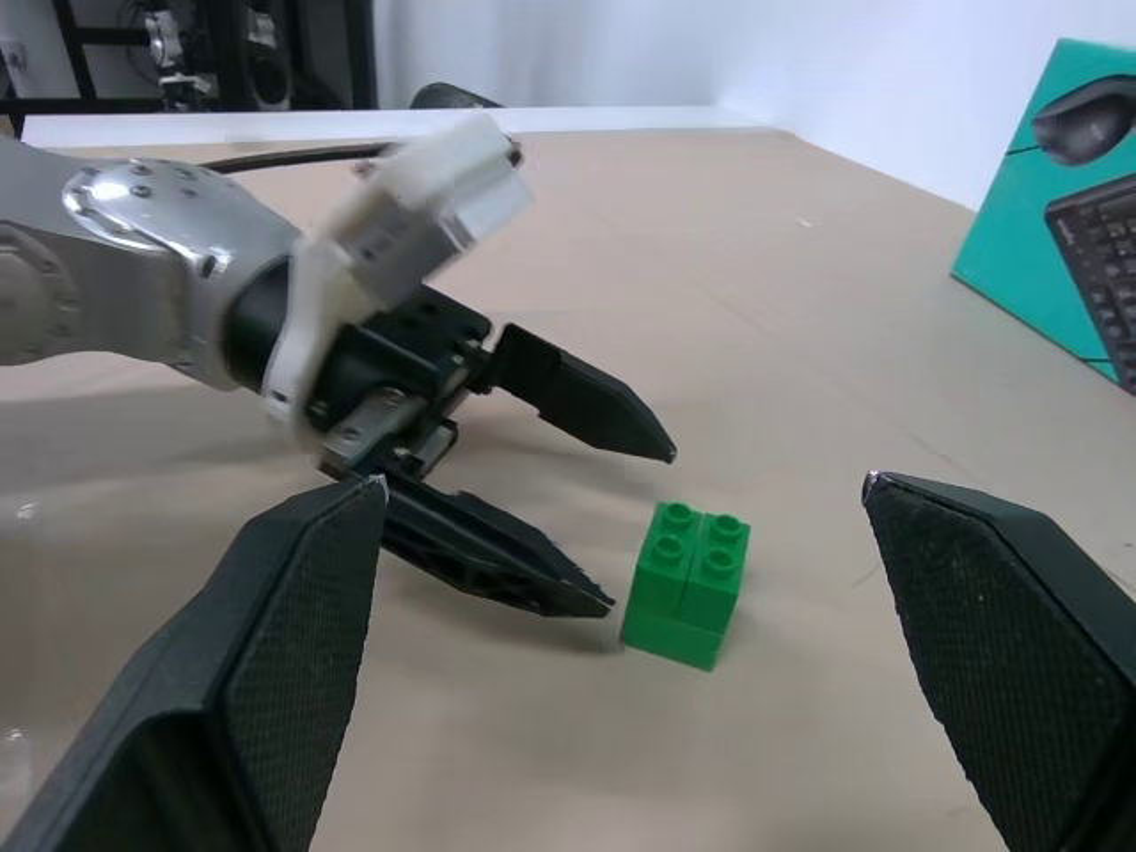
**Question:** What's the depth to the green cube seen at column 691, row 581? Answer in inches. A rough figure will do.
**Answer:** I'd estimate 8 inches.

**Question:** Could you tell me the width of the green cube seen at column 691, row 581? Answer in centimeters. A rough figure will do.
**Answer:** Approximately 3 centimeters.

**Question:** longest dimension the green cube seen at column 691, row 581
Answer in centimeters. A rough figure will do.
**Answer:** 5 centimeters end to end.

